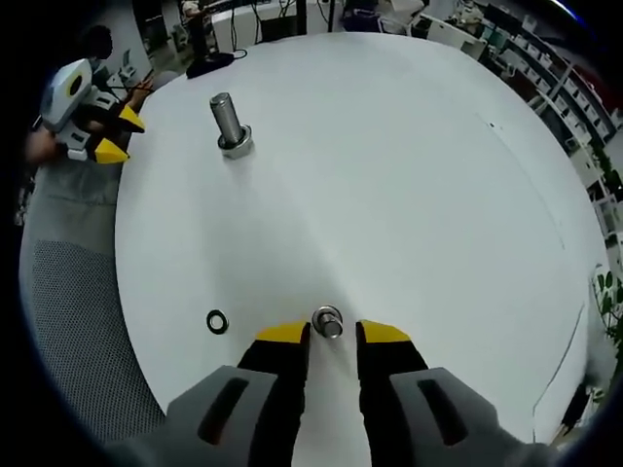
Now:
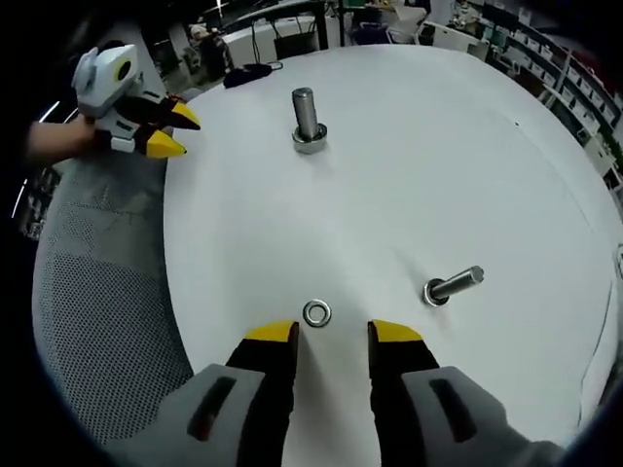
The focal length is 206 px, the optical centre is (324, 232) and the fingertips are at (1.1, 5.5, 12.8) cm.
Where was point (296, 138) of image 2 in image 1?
[220, 144]
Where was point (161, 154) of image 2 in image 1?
[108, 160]
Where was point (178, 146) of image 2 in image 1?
[122, 152]
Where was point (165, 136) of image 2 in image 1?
[111, 144]
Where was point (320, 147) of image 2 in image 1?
[246, 151]
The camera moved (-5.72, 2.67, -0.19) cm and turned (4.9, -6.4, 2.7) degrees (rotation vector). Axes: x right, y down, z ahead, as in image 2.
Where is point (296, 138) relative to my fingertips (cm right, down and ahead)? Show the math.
Same point in image 1: (220, 144)
Lens distortion: too large to triangulate
Depth by eye ~ 19.4 cm
Right of the camera ~ -2.9 cm
Down from the camera ~ -9.6 cm
From the fingertips = (right, down, depth) - fingertips = (-2.9, -9.6, 19.4) - (1.1, 5.5, 12.8) = (-4.0, -15.1, 6.6) cm
Between the fingers? no
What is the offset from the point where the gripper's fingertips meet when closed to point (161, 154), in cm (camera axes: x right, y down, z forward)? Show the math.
Same point in image 1: (108, 160)
Lens distortion: too large to triangulate
Depth by eye ~ 15.6 cm
Right of the camera ~ -17.6 cm
Down from the camera ~ -8.4 cm
From the fingertips = (right, down, depth) - fingertips = (-17.6, -8.4, 15.6) - (1.1, 5.5, 12.8) = (-18.7, -13.9, 2.8) cm
Between the fingers? no
